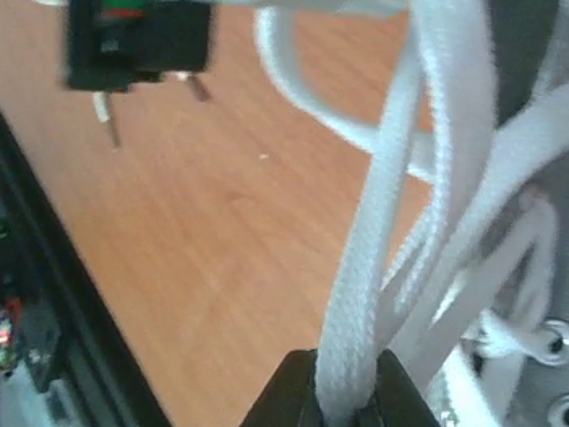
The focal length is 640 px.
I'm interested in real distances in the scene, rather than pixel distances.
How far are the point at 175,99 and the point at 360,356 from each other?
0.840 feet

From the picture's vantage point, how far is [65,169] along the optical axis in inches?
16.45

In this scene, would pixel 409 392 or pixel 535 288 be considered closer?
pixel 409 392

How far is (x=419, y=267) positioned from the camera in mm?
99

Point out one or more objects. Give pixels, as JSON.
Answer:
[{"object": "white lace", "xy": [380, 252]}]

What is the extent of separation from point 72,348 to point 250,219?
20.9cm

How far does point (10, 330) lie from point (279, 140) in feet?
1.051

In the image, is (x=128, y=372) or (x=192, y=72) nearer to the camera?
(x=192, y=72)

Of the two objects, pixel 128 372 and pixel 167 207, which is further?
pixel 128 372

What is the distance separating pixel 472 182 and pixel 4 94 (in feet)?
1.571

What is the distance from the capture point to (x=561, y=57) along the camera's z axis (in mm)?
116

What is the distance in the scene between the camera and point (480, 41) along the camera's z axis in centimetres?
7.9

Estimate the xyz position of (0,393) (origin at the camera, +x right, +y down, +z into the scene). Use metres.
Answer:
(-0.224, 0.141, 0.533)

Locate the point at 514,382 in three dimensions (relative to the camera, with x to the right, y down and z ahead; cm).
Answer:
(4.6, 3.4, 12.7)

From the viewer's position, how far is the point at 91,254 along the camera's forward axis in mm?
396

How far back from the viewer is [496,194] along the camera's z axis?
0.106 m

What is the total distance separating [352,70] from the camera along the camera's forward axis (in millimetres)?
227

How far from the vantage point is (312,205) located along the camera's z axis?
0.816 feet
